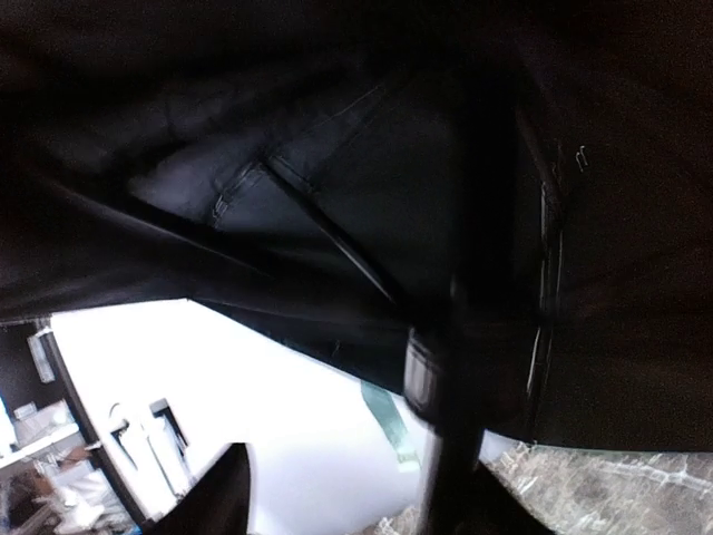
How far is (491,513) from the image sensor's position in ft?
0.20

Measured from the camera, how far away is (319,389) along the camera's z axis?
683 mm

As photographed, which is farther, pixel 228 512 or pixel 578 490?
pixel 578 490

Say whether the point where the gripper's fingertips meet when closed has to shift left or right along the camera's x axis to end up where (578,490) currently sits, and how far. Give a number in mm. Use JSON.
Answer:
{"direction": "right", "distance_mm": 381}

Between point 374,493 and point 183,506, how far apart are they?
0.74 m

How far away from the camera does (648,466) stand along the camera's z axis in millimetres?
422

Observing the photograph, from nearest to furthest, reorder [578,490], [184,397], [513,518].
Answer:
[513,518] < [578,490] < [184,397]

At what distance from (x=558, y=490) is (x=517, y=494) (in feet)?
0.25

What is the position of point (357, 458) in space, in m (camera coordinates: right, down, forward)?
(0.021, 0.369, 0.679)

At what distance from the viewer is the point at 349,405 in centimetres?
68.5

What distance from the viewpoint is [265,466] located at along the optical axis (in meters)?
0.67

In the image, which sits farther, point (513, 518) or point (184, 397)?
point (184, 397)

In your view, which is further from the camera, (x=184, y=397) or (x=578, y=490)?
(x=184, y=397)

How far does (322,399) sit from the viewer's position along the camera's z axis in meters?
0.68

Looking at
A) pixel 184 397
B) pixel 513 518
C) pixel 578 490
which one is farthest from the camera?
pixel 184 397

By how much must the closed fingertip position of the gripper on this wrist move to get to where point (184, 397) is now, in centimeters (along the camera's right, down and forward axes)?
(-31.5, 19.8, 57.6)

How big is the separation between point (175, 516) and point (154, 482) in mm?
390

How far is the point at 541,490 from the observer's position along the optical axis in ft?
1.71

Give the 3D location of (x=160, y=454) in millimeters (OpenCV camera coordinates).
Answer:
(-213, 213, 368)

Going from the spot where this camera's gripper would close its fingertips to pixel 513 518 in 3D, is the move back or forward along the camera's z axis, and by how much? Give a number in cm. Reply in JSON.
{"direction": "back", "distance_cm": 3.7}

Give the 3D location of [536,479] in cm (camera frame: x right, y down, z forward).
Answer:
(34.3, 38.0, 55.7)

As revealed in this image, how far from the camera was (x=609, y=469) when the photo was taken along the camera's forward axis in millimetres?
473

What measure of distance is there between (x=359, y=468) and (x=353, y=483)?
0.04 m

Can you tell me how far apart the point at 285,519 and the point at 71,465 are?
0.52 metres

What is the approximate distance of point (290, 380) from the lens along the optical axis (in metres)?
0.68

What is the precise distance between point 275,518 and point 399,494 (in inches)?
10.31

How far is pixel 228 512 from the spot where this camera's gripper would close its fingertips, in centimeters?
3.4
